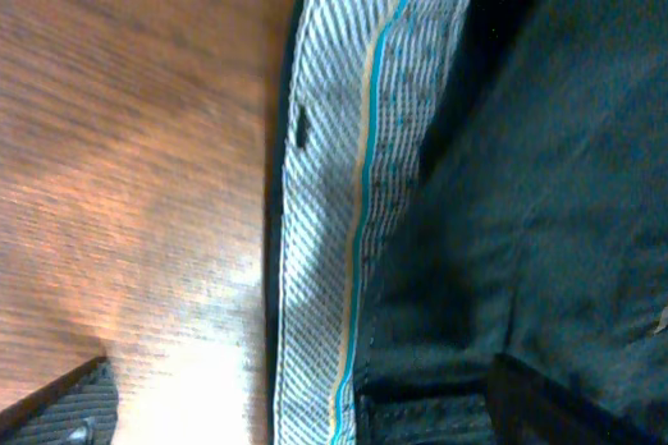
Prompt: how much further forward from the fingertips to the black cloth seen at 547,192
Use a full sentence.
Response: For the fingertips to be even with the black cloth seen at 547,192, the arm must advance 44 millimeters.

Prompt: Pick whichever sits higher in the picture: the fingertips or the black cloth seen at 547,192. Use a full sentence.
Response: The black cloth seen at 547,192 is higher in the picture.

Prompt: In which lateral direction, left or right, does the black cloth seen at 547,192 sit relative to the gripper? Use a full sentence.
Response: With the gripper as reference, the black cloth seen at 547,192 sits to the right.

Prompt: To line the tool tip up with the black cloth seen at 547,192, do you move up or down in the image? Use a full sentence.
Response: To line up on the black cloth seen at 547,192, the camera view shows the gripper should go up.

